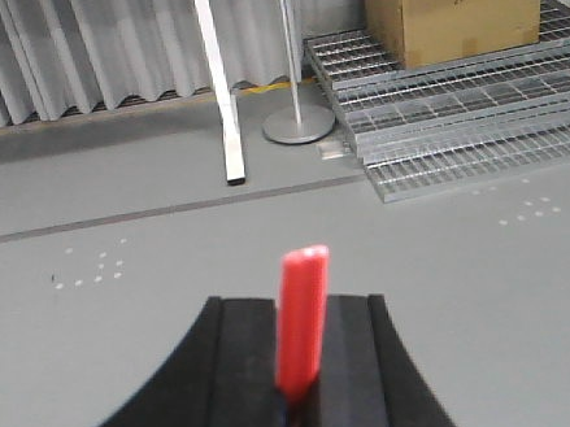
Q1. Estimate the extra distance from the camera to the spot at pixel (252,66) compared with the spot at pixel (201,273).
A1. About 87 centimetres.

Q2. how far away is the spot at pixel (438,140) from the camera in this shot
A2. Close to 202 centimetres.

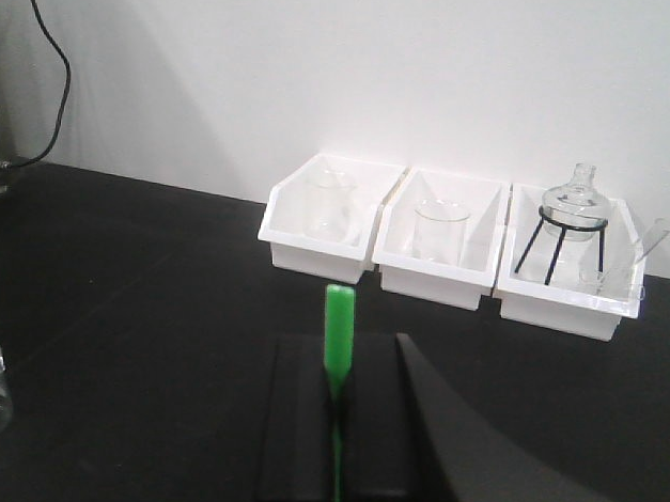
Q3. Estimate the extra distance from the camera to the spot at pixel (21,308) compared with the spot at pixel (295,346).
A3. About 53 centimetres.

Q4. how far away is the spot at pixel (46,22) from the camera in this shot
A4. Close to 95 centimetres.

